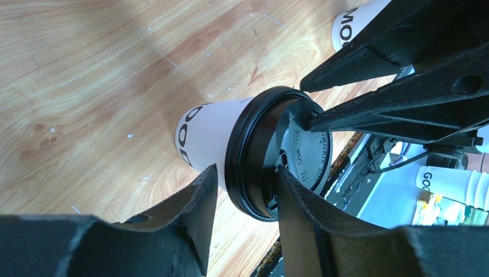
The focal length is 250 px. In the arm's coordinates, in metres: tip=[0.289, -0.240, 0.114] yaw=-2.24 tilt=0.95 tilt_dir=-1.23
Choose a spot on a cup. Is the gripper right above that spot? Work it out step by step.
Cup: pixel (352, 20)
Spot straight below the gripper: (246, 170)
Gap right in the image ≈ 0.227 m
Gap up in the image ≈ 0.153 m
Image right, in the arm's axes = (cos(yaw), sin(yaw)) = (cos(-2.24), sin(-2.24)) = (-0.620, -0.784)
Image up, in the arm's axes = (-sin(yaw), cos(yaw)) = (0.784, -0.620)
Move = gap right × image right + gap up × image up = 0.227 × (-0.620, -0.784) + 0.153 × (0.784, -0.620) = (-0.021, -0.273) m
New position = tip + move = (0.289, -0.240) + (-0.021, -0.273) = (0.268, -0.513) m
Length of the move = √((-0.021)² + (-0.273)²) = 0.274 m
Lined up (within 0.02 m)? 0.274 ≥ 0.02, so no
